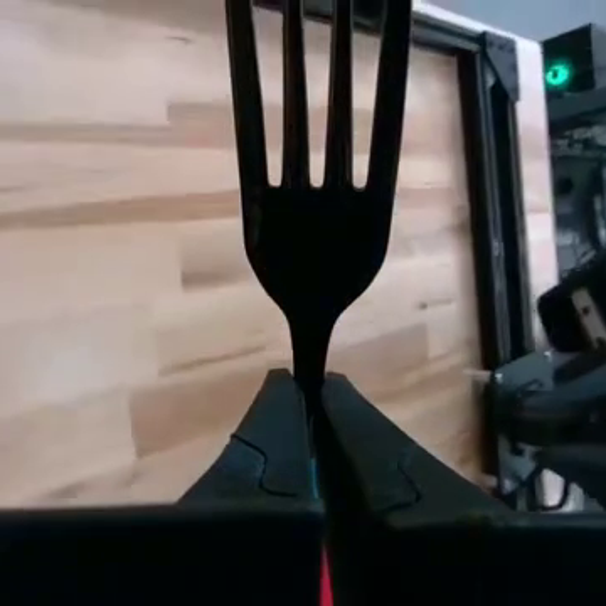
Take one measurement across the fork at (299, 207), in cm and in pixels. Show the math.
Real size ≈ 2.6 cm
Endpoints: (241, 207), (393, 207)
Size in the image = 393 - 241 = 152 px
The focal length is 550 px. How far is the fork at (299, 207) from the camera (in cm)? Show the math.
Depth = focal length × real size / size in the image = 550 × 2.6 / 152 = 9.4 cm
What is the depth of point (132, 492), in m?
0.31
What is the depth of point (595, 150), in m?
2.25
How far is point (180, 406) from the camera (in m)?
0.33
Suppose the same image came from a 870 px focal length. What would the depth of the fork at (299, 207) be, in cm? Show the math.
Depth = focal length × real size / size in the image = 870 × 2.6 / 152 = 14.9 cm
